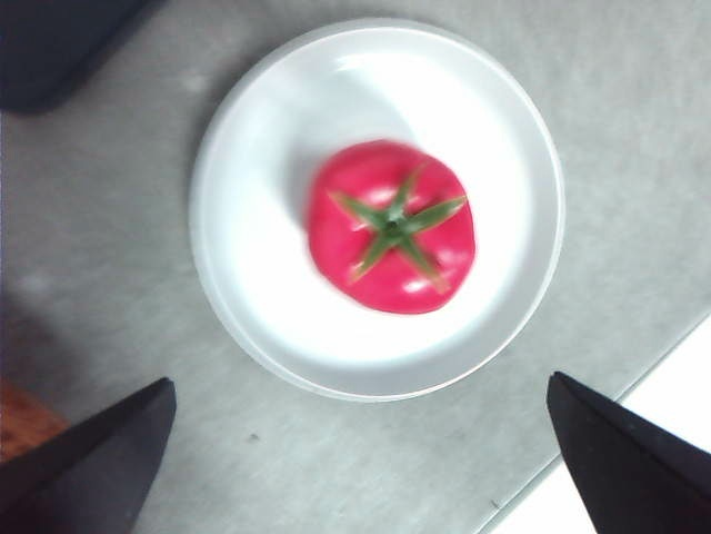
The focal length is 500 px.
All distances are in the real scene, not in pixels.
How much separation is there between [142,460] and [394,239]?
0.123 metres

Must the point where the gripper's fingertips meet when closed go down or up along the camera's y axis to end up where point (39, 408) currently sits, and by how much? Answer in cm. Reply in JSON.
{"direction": "down", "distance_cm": 3.3}

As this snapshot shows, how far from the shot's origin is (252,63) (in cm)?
24.2

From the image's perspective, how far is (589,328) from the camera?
305mm

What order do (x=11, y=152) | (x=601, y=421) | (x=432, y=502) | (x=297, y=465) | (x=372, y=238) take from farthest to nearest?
1. (x=432, y=502)
2. (x=297, y=465)
3. (x=11, y=152)
4. (x=372, y=238)
5. (x=601, y=421)

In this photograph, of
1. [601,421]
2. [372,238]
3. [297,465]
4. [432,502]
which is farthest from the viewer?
[432,502]

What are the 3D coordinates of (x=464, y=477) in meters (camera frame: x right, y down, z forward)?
(0.063, 0.131, 0.316)

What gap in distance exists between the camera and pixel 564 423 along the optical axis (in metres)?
0.111

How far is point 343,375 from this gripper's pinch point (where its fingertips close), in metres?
0.165

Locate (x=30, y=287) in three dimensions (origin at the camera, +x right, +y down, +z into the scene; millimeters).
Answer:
(-164, 10, 250)

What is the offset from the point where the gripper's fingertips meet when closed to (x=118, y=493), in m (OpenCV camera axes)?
(-0.049, 0.014, -0.024)

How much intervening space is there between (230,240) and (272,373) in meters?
0.079

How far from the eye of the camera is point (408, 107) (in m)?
0.253

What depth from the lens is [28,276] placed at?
0.249 metres

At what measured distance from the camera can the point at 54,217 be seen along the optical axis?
0.245 meters

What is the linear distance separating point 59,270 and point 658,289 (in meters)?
0.332

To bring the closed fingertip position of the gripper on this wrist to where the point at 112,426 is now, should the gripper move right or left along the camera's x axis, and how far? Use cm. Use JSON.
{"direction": "left", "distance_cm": 4.9}

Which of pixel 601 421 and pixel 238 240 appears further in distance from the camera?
pixel 238 240

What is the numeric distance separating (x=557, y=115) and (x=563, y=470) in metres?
0.218

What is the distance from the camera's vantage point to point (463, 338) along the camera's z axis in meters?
0.285

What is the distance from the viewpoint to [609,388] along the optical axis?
1.040 ft

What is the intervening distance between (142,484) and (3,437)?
0.444ft

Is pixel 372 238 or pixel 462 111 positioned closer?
pixel 372 238

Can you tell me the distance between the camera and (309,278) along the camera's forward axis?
26.8cm

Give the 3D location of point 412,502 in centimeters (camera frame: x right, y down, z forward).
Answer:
(3.0, 14.5, 31.4)

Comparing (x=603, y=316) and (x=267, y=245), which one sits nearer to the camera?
(x=267, y=245)

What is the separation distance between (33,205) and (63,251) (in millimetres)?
25
